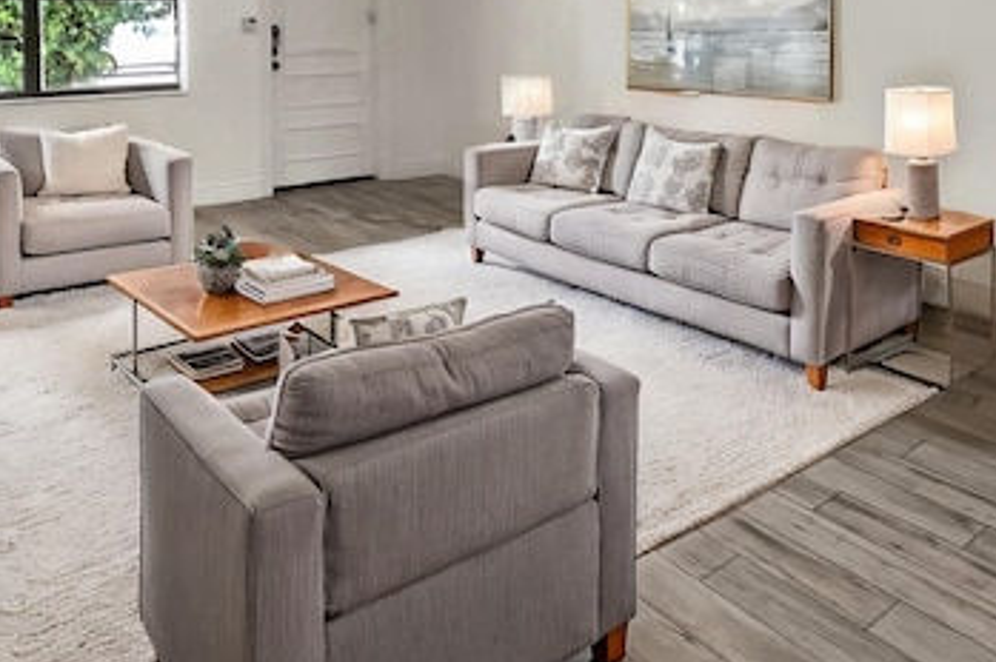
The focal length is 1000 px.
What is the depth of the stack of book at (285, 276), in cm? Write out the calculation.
Edge pixels: (236, 290), (332, 274)
Actual size ≈ 36.8 cm
Size in pixels = √((332 - 236)² + (290 - 274)²) = 97 px
Distance = focal length × actual size / size in pixels = 1000 × 36.8 / 97 = 379.4 cm
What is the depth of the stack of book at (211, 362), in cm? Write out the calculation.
Edge pixels: (173, 368), (240, 353)
Actual size ≈ 26.0 cm
Size in pixels = √((240 - 173)² + (368 - 353)²) = 69 px
Distance = focal length × actual size / size in pixels = 1000 × 26.0 / 69 = 376.8 cm
